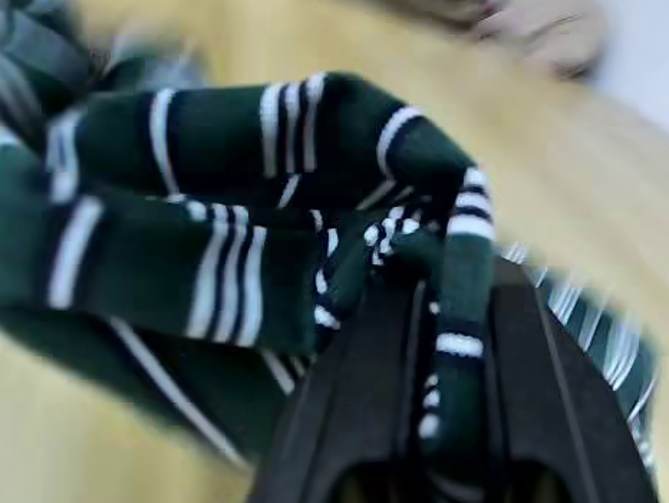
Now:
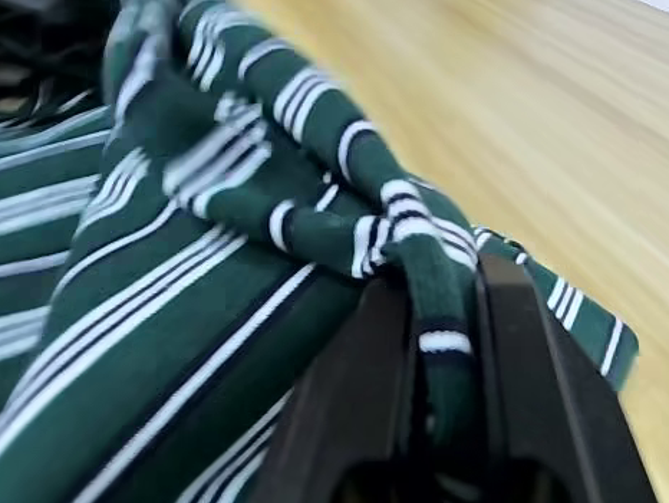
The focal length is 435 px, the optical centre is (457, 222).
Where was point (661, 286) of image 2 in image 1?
hidden
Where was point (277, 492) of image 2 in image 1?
on the gripper
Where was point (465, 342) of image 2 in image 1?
on the gripper
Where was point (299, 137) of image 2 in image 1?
[337, 250]
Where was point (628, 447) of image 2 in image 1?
on the gripper
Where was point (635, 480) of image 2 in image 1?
on the gripper
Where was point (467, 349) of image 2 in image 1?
on the gripper
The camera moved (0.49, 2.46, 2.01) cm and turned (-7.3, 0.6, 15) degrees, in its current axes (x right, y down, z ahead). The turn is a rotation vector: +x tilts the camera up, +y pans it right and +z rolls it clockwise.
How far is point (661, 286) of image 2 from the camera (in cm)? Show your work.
Same point in image 1: hidden, so can't triangulate
Estimated depth ≈ 19.6 cm
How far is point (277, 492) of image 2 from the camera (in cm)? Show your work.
Same point in image 1: it moves with the camera, so can't triangulate
Estimated depth ≈ 5.4 cm
